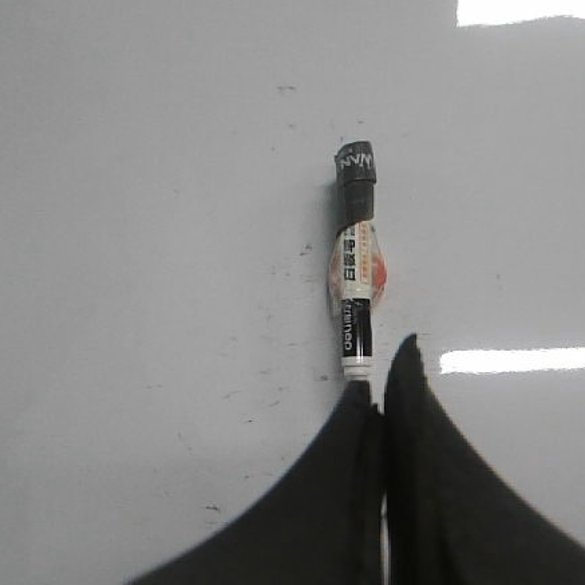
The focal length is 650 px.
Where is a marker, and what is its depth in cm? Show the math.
Location: (356, 269)
Edge pixels: (332, 261), (383, 261)
Size in the image = 383 − 332 = 51 px
True size ≈ 2.6 cm
Distance from the camera = focal length × true size / size in the image = 650 × 2.6 / 51 = 33.1 cm
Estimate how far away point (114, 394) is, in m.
0.33
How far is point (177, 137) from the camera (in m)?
0.36
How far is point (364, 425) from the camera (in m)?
0.11
